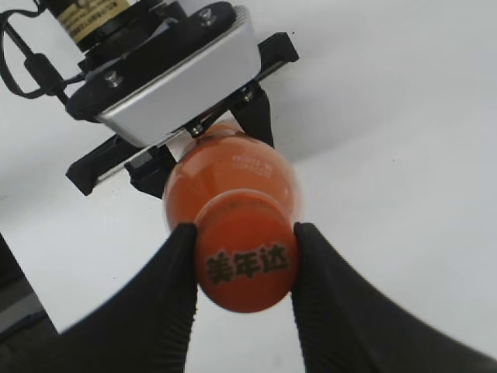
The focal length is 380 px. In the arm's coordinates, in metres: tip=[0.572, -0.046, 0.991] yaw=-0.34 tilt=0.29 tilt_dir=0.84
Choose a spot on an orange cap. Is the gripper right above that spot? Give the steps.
Orange cap: pixel (246, 268)
Where the gripper would land: (246, 251)
Gap right in the picture ≈ -0.002 m
Gap up in the picture ≈ 0.003 m
Picture right, in the arm's axes = (cos(yaw), sin(yaw)) = (cos(-0.34), sin(-0.34)) = (0.943, -0.333)
Picture up, in the arm's axes = (-sin(yaw), cos(yaw)) = (0.333, 0.943)
Move = gap right × picture right + gap up × picture up = -0.002 × (0.943, -0.333) + 0.003 × (0.333, 0.943) = (-0.001, 0.003) m
Goal = tip + move = (0.572, -0.046) + (-0.001, 0.003) = (0.571, -0.043) m
Distance to move = √((-0.001)² + 0.003²) = 0.003 m
Lined up (within 0.02 m)? 0.003 < 0.02, so yes
